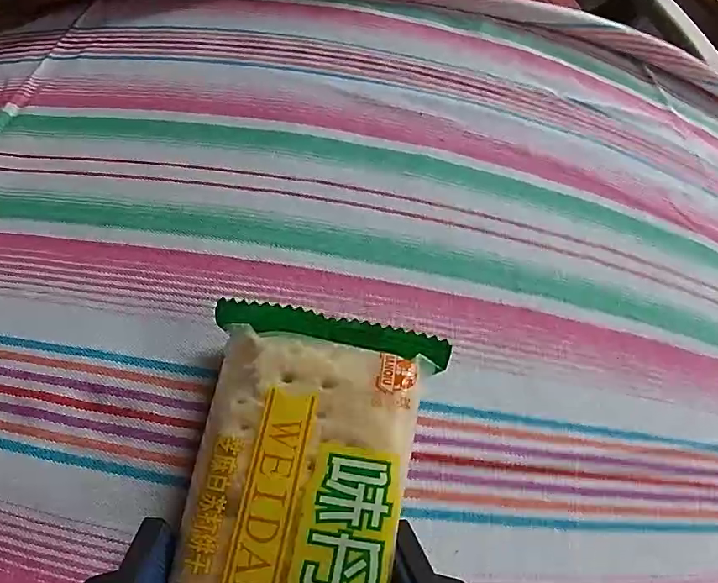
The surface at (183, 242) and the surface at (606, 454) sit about fourteen centimetres from each other.
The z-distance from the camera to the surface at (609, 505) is thirteen centimetres.
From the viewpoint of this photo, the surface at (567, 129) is twenty-three centimetres away.
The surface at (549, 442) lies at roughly fourteen centimetres from the camera.
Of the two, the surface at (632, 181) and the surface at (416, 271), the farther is the surface at (632, 181).
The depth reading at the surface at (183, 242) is fifteen centimetres.
